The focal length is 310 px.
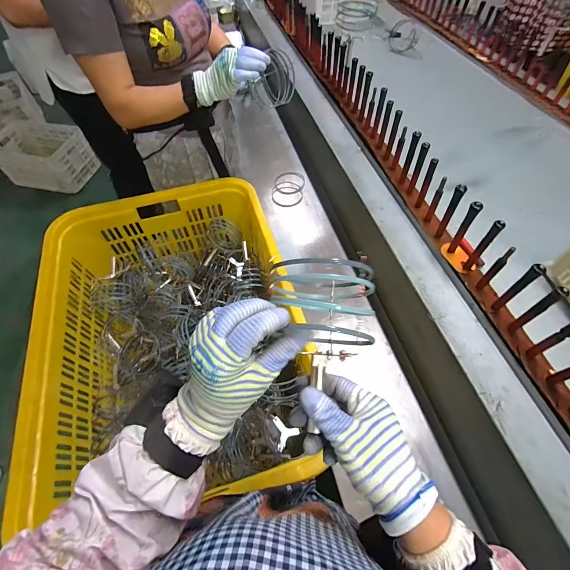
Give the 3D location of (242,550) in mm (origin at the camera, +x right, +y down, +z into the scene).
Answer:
(-31, 190, 224)

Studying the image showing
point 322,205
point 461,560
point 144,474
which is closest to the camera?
point 461,560

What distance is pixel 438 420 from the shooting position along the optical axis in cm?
68.9

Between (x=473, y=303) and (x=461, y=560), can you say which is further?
(x=473, y=303)

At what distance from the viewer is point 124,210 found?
3.058ft

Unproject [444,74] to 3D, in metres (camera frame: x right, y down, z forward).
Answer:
(0.598, -0.791, 1.144)

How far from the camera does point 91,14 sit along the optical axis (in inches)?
23.82

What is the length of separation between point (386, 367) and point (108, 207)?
903 mm

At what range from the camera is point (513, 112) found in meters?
1.025

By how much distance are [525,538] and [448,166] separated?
883 millimetres

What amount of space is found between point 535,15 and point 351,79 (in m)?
1.088

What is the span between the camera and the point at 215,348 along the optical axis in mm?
270

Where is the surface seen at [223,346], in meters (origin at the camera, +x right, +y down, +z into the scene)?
(-0.053, 0.053, 0.267)

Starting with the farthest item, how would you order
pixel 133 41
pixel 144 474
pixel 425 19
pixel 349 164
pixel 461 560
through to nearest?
1. pixel 425 19
2. pixel 349 164
3. pixel 133 41
4. pixel 144 474
5. pixel 461 560

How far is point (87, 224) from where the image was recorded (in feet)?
2.934

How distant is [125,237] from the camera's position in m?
0.979

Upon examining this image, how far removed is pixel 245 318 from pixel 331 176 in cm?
83.1

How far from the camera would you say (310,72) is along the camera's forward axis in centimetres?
119.5

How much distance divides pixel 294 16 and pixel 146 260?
1.254 metres

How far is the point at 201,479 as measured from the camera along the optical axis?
0.321m

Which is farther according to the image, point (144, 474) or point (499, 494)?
point (499, 494)

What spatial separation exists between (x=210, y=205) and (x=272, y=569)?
93.5 centimetres

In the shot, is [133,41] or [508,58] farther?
[508,58]
